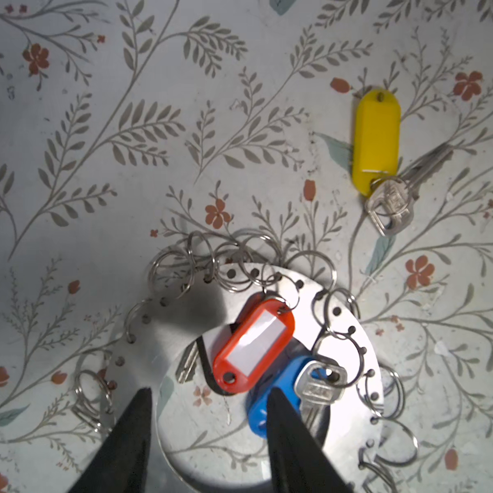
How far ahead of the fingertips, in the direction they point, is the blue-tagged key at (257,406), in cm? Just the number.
2.8
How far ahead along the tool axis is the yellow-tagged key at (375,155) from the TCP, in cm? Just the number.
7.7
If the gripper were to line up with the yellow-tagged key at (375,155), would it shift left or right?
right
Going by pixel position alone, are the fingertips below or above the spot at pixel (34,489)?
above
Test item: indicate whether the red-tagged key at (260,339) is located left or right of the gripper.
right
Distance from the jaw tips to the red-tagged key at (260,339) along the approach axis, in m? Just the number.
0.036
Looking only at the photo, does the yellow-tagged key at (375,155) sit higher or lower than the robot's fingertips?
higher
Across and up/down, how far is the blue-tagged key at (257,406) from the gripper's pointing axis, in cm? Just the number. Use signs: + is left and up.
-2.6, -4.0
